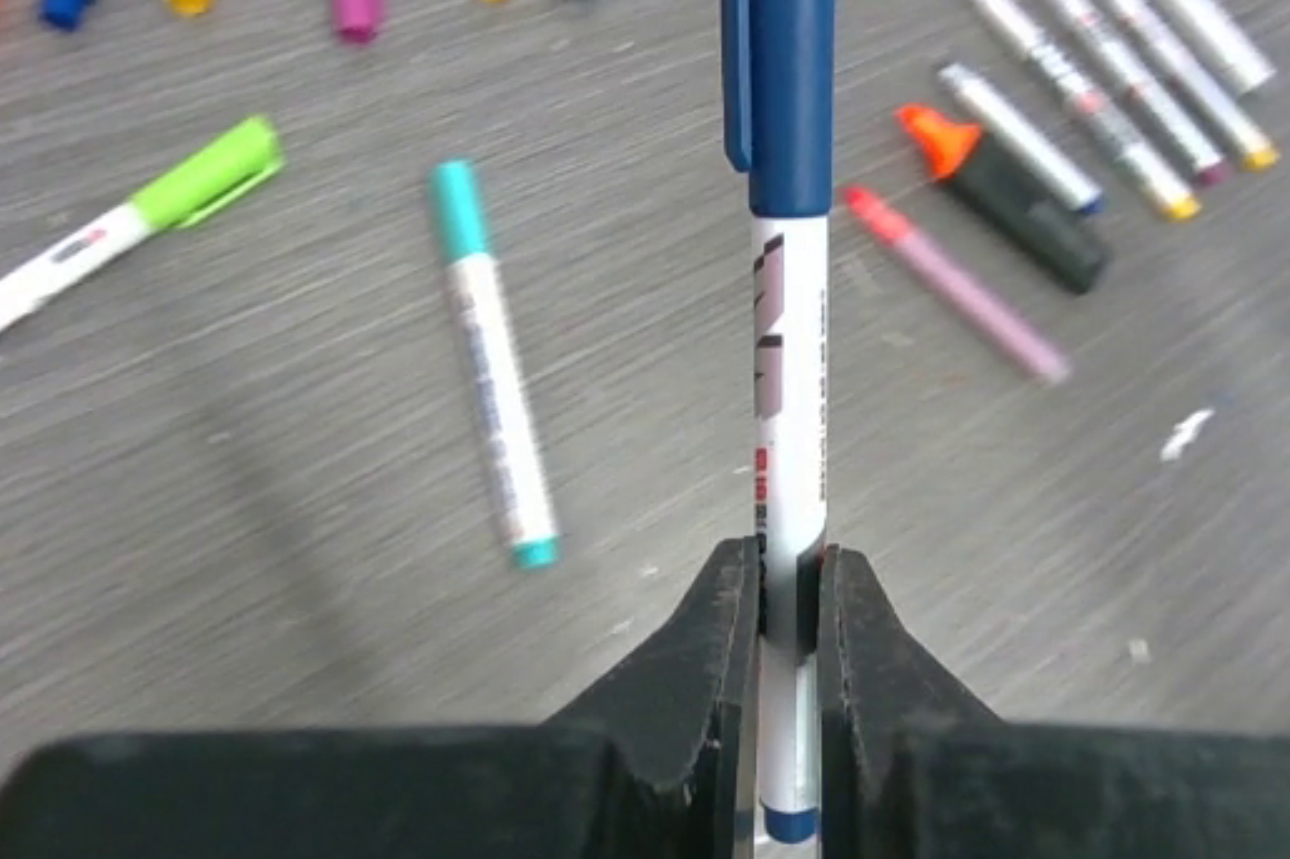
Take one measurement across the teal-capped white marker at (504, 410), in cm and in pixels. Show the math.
Physical size ≈ 12.1 cm
Edges: (450, 164), (538, 565)
Size in pixels = √((538 - 450)² + (565 - 164)²) = 411 px
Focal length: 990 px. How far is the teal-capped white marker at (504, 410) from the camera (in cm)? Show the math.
Depth = focal length · physical size / size in pixels = 990 · 12.1 / 411 = 29.1 cm
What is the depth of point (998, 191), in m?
0.362
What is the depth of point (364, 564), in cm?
26.7
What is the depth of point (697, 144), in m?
0.334
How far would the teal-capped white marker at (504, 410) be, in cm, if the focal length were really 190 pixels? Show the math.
Depth = focal length · physical size / size in pixels = 190 · 12.1 / 411 = 5.6 cm
